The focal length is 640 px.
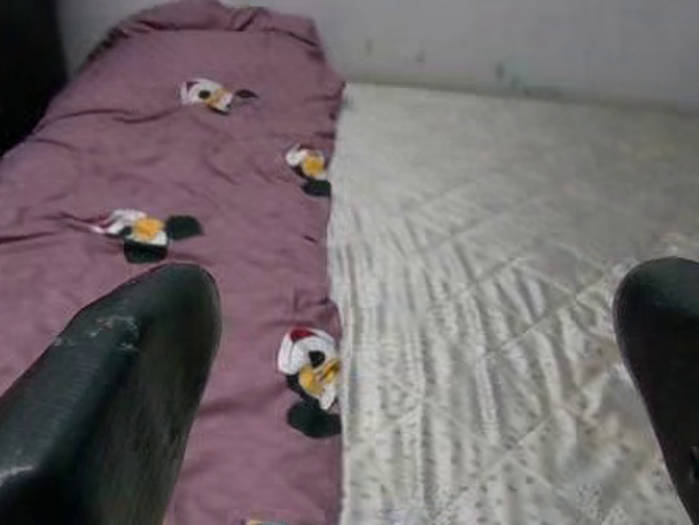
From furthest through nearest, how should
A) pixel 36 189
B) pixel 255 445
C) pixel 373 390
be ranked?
pixel 36 189
pixel 373 390
pixel 255 445

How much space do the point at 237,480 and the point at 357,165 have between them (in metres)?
0.66

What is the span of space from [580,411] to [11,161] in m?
0.84

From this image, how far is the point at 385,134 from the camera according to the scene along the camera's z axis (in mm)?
1195

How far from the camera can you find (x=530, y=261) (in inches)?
33.73

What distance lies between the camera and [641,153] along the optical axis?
1230 millimetres

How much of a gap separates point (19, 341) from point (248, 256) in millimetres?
260

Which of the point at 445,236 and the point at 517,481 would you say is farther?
the point at 445,236

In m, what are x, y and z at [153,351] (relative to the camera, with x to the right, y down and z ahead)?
(-0.023, 0.010, 0.076)

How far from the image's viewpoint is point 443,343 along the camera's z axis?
70.6cm

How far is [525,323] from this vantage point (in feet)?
2.45

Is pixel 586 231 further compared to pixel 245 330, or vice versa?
pixel 586 231

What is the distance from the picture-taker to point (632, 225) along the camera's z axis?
0.97 metres

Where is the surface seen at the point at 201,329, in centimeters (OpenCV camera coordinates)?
(-2.2, 1.0, 9.7)

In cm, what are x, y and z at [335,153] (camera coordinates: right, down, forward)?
(-2.5, -18.8, 110.7)

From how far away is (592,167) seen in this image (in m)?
1.15

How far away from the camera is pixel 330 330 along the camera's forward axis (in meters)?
0.70

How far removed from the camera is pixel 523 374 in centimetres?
66.9

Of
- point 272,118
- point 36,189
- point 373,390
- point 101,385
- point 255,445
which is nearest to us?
point 101,385

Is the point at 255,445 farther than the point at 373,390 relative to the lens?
No

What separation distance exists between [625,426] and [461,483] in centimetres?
19.0

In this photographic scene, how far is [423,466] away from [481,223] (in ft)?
1.51

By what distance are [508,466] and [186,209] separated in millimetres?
533
